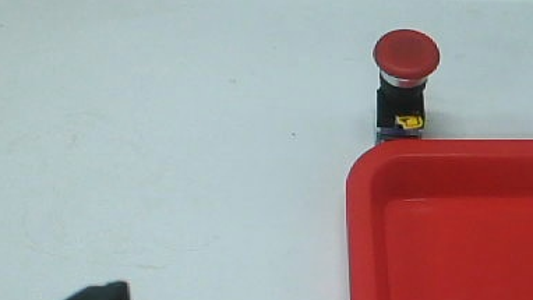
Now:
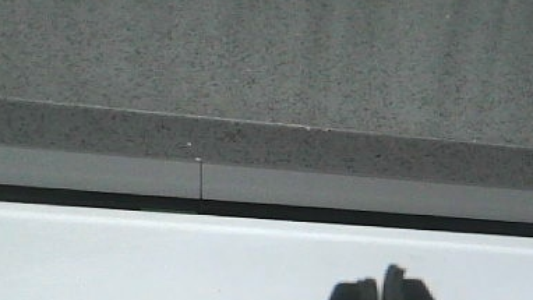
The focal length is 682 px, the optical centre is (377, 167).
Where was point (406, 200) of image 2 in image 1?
out of view
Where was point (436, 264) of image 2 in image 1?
[494, 18]
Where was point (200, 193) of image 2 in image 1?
out of view
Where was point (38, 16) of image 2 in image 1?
out of view
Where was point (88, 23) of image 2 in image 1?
out of view
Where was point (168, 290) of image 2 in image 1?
[223, 48]
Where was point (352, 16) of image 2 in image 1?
out of view
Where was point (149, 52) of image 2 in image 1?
out of view
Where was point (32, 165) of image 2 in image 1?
out of view
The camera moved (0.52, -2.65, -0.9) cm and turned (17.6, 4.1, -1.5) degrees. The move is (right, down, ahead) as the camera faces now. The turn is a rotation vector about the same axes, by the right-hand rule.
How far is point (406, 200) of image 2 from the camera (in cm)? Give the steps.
Match in image 1: out of view, so can't triangulate
Depth by eye ≈ 58.1 cm
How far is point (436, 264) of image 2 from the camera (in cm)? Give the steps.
Match in image 1: (494, 18)
Lens distortion: small
Corrected for the turn = (494, 18) rotated by (-17.6, -4.1, 1.5) degrees = (443, 233)
Disparity in y = 233 − 264 = -31 px
Pixels from centre = 233 − 167 = 66 px
Depth = (focal length × move down − pixels from centre × move ahead) / disparity = (682 × (-2.65) − 66 × (-0.9)) / (-31) = (-1807.3 − (-59.4)) / (-31) = -1747.9 / (-31) = 56.4 cm
